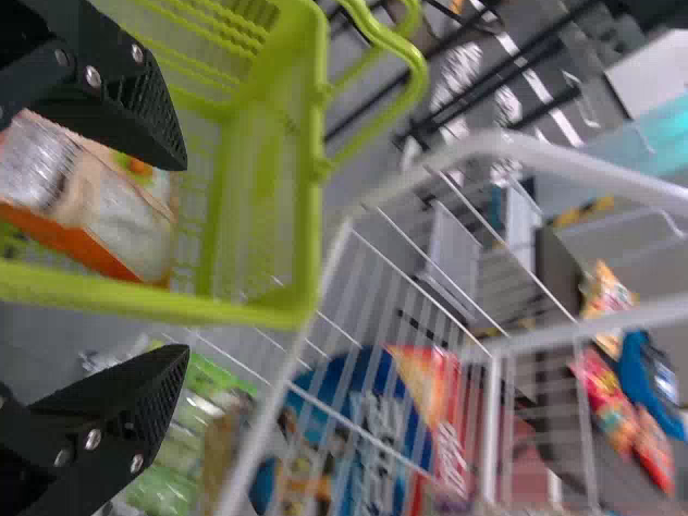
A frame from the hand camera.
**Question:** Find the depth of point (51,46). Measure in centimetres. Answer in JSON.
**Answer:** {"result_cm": 10.8}

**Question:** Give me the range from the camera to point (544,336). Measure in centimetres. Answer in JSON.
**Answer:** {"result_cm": 46.2}

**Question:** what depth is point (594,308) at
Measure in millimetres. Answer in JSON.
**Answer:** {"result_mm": 1228}

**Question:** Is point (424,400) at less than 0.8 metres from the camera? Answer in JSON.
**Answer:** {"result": true}

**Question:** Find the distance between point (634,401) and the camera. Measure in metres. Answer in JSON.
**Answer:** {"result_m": 1.220}

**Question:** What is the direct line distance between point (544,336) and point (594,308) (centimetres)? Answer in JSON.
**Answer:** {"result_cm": 92.2}

